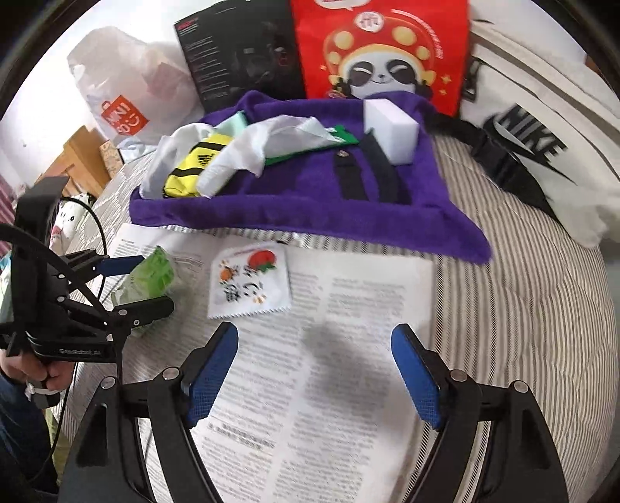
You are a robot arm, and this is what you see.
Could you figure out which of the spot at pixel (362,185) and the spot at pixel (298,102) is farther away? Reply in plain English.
The spot at pixel (298,102), it's more distant.
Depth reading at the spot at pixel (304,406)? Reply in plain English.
About 131 millimetres.
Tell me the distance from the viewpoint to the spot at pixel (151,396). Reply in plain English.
It's roughly 56 millimetres from the lens.
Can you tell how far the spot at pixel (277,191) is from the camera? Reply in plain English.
The depth is 230 millimetres.
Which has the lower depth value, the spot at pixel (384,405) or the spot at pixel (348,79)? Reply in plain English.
Should be the spot at pixel (384,405).
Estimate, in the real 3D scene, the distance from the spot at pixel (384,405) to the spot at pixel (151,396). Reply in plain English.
roughly 127 millimetres
